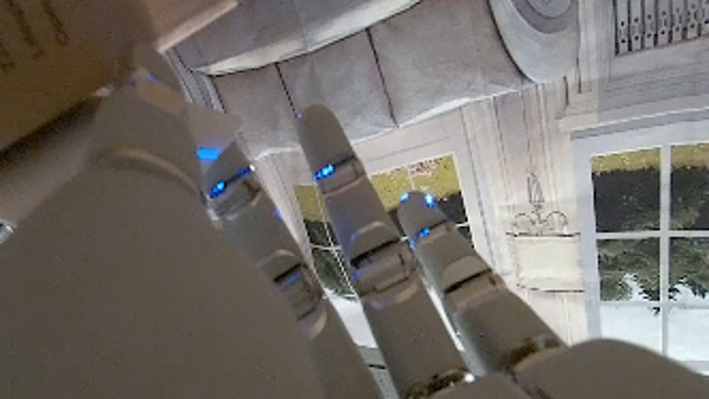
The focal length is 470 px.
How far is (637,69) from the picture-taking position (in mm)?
678

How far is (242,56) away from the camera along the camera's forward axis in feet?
2.894

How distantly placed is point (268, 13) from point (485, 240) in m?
0.514

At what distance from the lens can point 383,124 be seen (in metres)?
0.818

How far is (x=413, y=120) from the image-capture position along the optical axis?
80.7 centimetres

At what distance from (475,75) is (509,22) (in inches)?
2.98

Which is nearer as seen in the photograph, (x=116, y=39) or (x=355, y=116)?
(x=116, y=39)

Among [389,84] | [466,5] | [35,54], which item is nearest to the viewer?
[35,54]

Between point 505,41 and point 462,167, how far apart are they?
0.186m

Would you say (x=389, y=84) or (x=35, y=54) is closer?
(x=35, y=54)

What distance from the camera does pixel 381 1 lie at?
0.733 meters

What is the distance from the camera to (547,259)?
0.852 m

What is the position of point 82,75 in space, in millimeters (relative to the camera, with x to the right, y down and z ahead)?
(-72, -30, 124)

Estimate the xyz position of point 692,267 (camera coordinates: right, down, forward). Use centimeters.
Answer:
(48.4, 9.9, 75.2)

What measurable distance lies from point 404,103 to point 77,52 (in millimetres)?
697

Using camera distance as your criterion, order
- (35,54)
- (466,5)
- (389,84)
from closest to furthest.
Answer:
1. (35,54)
2. (466,5)
3. (389,84)

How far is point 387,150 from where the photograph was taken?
0.840 metres

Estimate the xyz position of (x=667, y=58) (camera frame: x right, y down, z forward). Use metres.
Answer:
(0.369, -0.147, 0.660)

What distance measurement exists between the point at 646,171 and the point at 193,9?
28.56 inches

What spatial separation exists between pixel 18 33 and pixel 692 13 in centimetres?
71.1

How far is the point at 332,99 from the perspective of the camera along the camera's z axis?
823mm

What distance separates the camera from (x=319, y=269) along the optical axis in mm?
1030
